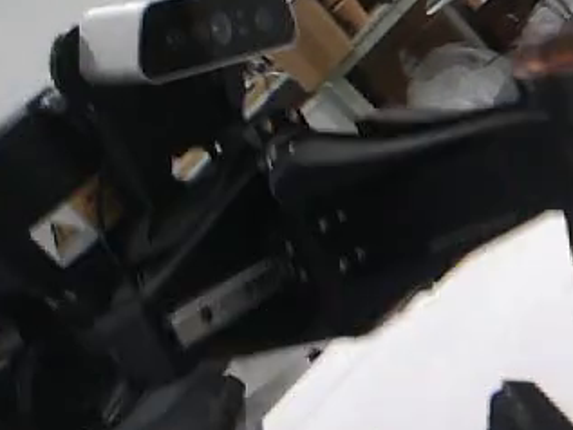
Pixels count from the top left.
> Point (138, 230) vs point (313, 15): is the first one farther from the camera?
No
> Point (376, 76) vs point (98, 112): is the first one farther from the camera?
Yes
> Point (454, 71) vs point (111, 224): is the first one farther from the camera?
Yes
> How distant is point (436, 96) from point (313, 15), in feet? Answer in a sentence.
The distance separating point (313, 15) and point (436, 96) is roughly 1.8 ft.
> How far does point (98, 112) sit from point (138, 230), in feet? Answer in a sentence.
Measured point to point, point (138, 230) and point (98, 112) are 0.1 ft apart.
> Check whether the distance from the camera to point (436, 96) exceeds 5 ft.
Yes
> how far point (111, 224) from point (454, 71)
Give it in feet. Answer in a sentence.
The segment joining point (111, 224) and point (454, 71) has a length of 7.6 ft.
